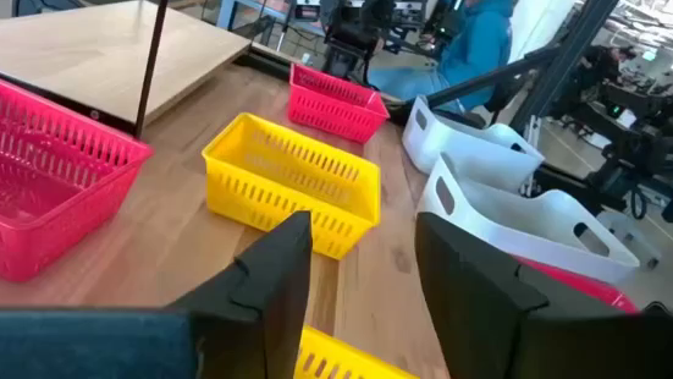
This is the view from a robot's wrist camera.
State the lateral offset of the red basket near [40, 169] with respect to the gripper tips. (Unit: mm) 239 millimeters left
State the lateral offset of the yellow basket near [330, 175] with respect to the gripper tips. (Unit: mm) 16 millimeters left
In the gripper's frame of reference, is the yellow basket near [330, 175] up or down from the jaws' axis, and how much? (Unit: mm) 100 millimeters down
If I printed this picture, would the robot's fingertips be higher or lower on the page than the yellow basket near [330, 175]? lower
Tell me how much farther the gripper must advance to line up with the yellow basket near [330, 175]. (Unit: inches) about 11.5 inches
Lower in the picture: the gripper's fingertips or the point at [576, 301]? the point at [576, 301]
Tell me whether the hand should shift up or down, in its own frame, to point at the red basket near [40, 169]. down
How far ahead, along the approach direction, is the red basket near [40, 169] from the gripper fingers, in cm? about 18.6 centimeters
